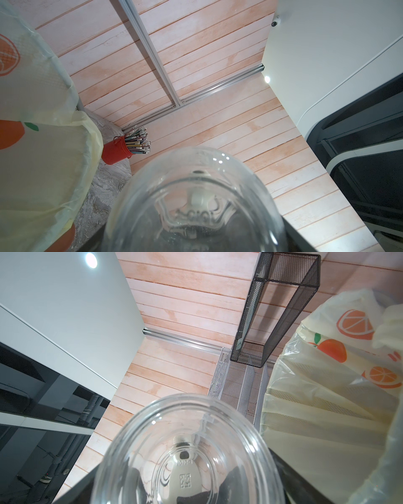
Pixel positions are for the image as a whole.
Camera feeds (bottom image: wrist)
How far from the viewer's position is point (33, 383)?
5.573 ft

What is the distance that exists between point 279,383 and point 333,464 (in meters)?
0.15

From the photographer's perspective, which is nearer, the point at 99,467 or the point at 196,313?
the point at 99,467

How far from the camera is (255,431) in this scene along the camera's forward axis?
0.08m

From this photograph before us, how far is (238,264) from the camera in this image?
45.4 centimetres

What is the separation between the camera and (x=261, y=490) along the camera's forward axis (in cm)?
7.3

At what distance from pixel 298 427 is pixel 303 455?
5.0 cm

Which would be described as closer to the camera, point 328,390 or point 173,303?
point 328,390

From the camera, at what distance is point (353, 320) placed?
183mm

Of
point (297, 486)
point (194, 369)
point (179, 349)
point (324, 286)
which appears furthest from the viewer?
point (179, 349)

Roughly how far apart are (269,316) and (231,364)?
22.8 centimetres

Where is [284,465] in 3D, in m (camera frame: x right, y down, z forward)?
(0.049, 0.045, 0.075)

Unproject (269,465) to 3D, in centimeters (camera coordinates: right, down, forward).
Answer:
(4.1, 4.4, 7.5)

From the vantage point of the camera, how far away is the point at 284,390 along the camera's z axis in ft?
1.01

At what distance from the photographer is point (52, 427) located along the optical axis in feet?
5.19

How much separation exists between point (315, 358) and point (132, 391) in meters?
0.77

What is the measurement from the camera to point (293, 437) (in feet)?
0.90
